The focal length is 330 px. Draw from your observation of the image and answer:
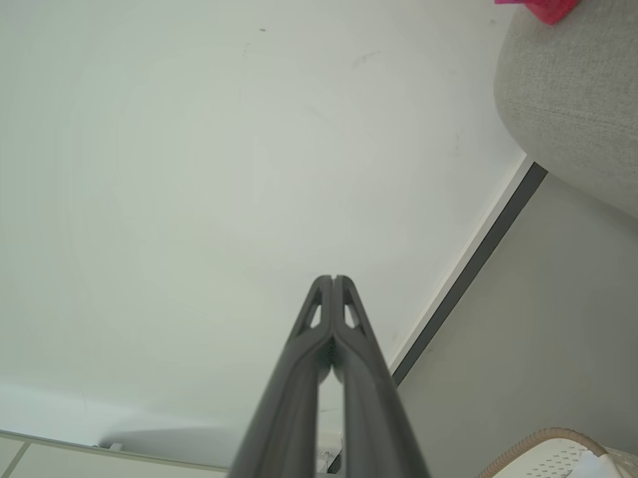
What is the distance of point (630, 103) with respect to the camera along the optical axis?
19.1 centimetres

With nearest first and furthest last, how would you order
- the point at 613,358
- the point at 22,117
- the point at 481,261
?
the point at 613,358 < the point at 22,117 < the point at 481,261

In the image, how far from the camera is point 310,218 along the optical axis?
679 mm

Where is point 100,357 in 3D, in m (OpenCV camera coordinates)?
(-0.563, 0.304, 0.832)

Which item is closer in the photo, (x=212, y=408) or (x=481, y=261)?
(x=481, y=261)

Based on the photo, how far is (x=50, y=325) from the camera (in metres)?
0.775

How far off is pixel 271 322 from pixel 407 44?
640 mm

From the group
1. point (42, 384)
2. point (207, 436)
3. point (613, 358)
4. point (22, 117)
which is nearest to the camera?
point (613, 358)

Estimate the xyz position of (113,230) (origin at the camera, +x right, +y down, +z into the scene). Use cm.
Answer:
(-41.4, -1.6, 67.6)

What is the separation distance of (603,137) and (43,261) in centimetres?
92.0

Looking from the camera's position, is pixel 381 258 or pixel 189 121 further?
pixel 381 258

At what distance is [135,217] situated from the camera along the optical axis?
0.665 m

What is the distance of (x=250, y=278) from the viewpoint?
74.1cm

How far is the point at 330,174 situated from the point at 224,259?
291 millimetres

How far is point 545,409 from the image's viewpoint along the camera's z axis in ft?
1.616

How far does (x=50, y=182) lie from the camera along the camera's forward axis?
624mm

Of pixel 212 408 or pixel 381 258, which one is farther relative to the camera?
pixel 212 408

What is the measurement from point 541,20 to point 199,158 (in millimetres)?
537

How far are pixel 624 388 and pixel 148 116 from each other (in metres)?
0.838

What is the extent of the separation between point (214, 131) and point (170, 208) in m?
0.178

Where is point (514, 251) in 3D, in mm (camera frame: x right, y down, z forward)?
(415, 25, 674)

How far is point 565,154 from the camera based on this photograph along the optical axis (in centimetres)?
27.4

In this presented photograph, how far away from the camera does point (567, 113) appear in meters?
0.246
